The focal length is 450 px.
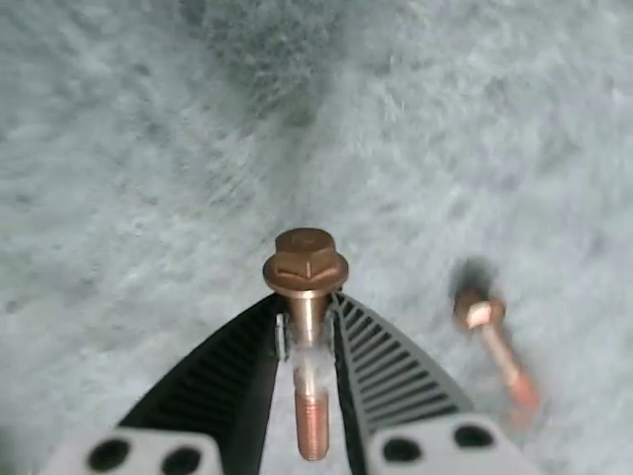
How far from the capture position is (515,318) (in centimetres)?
18.9

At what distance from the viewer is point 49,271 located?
175mm

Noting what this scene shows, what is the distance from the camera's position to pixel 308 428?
5.05 inches

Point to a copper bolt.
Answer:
(306, 272)

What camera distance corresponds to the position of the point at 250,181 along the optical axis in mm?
163

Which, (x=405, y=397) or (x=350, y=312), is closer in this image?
(x=405, y=397)

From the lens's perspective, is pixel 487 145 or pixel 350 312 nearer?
pixel 350 312

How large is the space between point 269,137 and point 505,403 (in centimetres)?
16.0

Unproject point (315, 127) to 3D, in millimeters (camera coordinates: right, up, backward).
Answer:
(-1, 38, -157)

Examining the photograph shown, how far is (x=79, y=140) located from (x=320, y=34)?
0.091 meters

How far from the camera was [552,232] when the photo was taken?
0.571ft

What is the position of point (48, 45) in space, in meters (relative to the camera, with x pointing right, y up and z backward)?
(-0.087, 0.062, -0.144)

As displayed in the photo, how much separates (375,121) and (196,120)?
6.2 centimetres

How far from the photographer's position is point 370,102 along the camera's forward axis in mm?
154

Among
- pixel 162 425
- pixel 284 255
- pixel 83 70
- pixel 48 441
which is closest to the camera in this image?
pixel 162 425

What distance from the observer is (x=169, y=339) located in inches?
7.44

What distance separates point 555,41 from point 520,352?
12.5cm

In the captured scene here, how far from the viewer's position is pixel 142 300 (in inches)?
7.13
